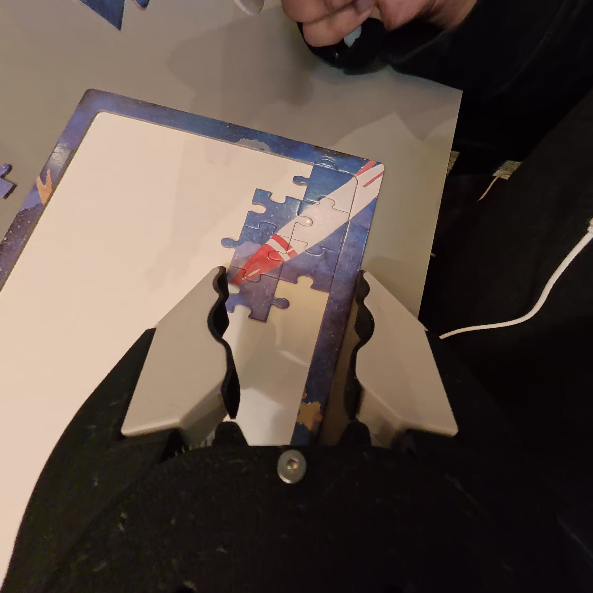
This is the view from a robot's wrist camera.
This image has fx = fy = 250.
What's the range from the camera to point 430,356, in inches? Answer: 3.2
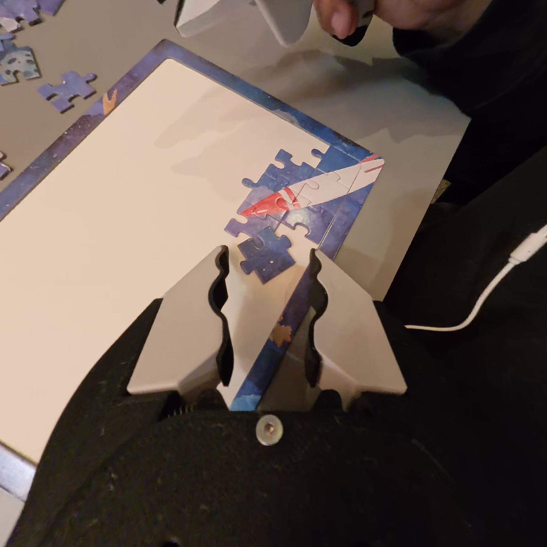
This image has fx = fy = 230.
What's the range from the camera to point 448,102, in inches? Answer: 8.4
